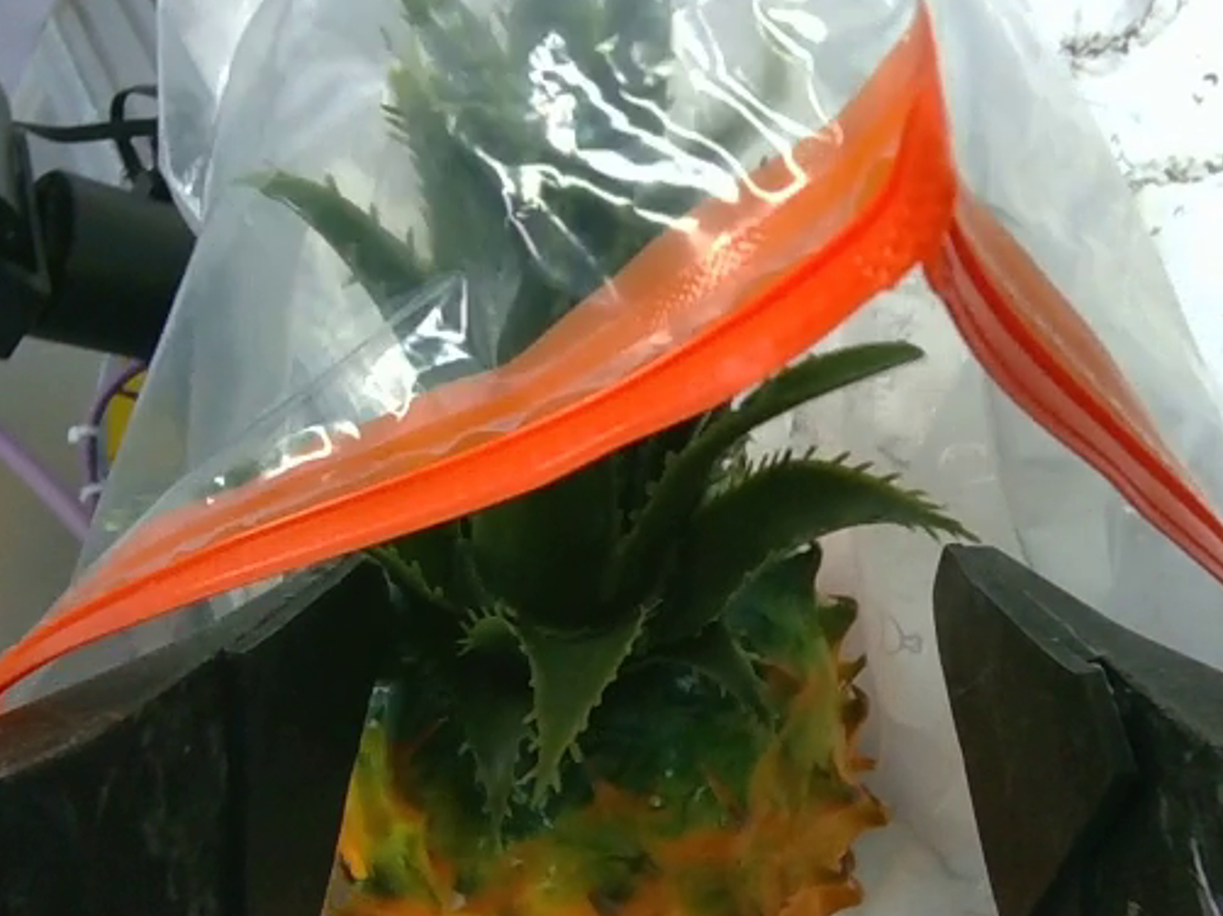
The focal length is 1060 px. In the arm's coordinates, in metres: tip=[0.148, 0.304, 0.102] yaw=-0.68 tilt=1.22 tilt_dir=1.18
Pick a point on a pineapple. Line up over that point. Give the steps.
Pineapple: pixel (607, 846)
Where the gripper would land: (661, 568)
Offset right in the image ≈ -0.001 m
Offset up in the image ≈ -0.035 m
Image right, in the arm's axes = (cos(yaw), sin(yaw)) = (cos(-0.68), sin(-0.68)) = (0.778, -0.629)
Image up, in the arm's axes = (-sin(yaw), cos(yaw)) = (0.629, 0.778)
Move = offset right × image right + offset up × image up = -0.001 × (0.778, -0.629) + (-0.035) × (0.629, 0.778) = (-0.023, -0.027) m
Goal = tip + move = (0.148, 0.304) + (-0.023, -0.027) = (0.125, 0.277) m
Length of the move = √((-0.023)² + (-0.027)²) = 0.035 m
Lined up already (within 0.02 m)? 0.035 ≥ 0.02, so no
